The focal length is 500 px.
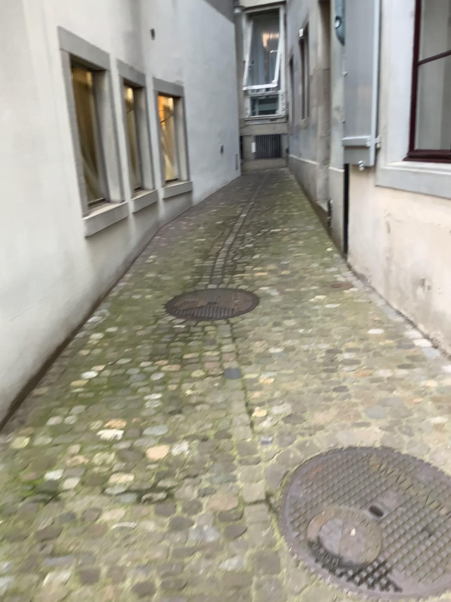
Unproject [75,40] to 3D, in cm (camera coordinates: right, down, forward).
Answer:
(-106, -181, 357)

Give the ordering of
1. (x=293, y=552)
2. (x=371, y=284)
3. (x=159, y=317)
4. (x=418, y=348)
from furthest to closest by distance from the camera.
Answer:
(x=371, y=284) > (x=159, y=317) > (x=418, y=348) > (x=293, y=552)

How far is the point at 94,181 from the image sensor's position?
4.02 m

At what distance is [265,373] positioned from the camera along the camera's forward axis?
112 inches

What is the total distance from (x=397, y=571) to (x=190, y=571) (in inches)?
27.1

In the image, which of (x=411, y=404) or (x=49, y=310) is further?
(x=49, y=310)

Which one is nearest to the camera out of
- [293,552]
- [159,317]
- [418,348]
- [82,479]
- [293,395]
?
[293,552]

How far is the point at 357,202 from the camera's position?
4.20 meters

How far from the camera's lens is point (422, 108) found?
138 inches

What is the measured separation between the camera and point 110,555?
1.79m

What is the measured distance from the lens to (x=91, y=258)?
12.8 feet

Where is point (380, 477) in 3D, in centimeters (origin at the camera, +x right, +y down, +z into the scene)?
(64, 75, 204)

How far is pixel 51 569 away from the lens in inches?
69.3

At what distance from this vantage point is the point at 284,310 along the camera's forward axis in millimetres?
3680

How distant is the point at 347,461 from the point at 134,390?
124cm

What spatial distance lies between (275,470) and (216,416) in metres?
0.48

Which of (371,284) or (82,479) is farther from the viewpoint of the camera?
(371,284)

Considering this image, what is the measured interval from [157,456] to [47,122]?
213cm

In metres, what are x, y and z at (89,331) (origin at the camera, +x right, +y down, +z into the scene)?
(-0.96, 0.26, 3.57)

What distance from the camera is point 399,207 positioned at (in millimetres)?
3359

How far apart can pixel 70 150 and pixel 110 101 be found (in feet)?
4.24

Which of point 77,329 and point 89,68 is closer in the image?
point 77,329

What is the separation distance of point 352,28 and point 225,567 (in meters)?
4.03
